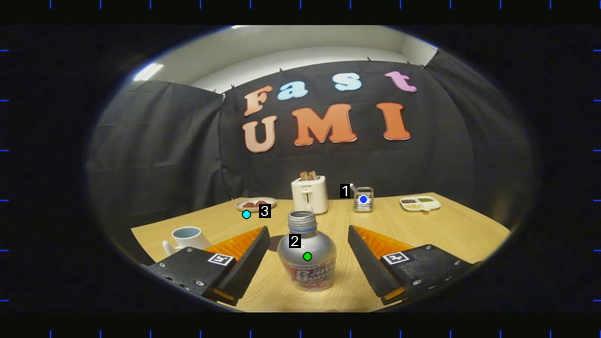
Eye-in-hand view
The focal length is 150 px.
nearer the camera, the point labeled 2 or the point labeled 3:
The point labeled 2.
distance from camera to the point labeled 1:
53.7 cm.
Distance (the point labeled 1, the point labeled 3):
48.4 cm.
